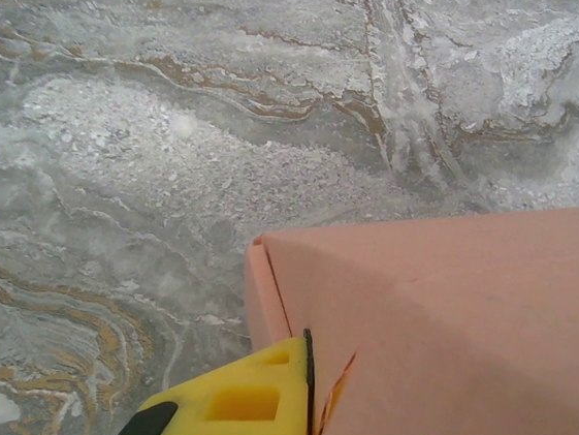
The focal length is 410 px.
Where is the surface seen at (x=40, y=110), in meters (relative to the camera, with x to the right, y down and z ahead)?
(-0.105, -0.045, 0.173)

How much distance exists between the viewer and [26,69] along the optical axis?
0.179 meters

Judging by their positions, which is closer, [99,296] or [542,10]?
[99,296]

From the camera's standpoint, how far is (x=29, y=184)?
16.1cm

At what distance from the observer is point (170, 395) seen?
67mm

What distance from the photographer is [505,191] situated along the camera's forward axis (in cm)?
21.7

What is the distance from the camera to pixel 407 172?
20.6 cm

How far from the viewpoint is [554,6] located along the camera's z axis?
0.989 feet

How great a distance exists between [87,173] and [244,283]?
78mm

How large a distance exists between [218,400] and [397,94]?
19.9cm

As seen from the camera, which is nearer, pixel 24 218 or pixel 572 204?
pixel 24 218

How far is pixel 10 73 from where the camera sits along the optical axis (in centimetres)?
17.6

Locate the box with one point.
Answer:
(469, 324)

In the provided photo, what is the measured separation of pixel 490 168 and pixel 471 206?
1.21 inches

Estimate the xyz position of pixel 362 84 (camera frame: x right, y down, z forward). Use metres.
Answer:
(0.041, -0.074, 0.222)

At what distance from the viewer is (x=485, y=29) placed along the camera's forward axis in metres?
0.269

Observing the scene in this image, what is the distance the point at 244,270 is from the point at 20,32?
0.148 meters

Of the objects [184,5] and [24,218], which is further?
[184,5]
